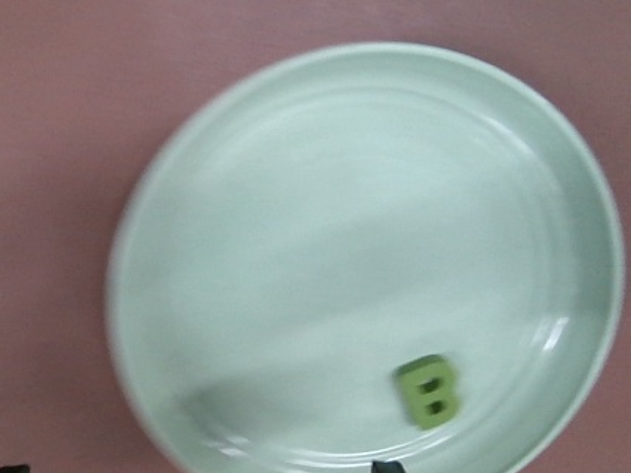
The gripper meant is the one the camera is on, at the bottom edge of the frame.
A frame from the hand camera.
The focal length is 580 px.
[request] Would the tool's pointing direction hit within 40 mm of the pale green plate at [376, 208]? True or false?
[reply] False
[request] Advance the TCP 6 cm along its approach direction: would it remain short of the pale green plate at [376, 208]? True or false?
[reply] True
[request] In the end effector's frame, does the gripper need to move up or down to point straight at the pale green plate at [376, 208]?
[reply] Up
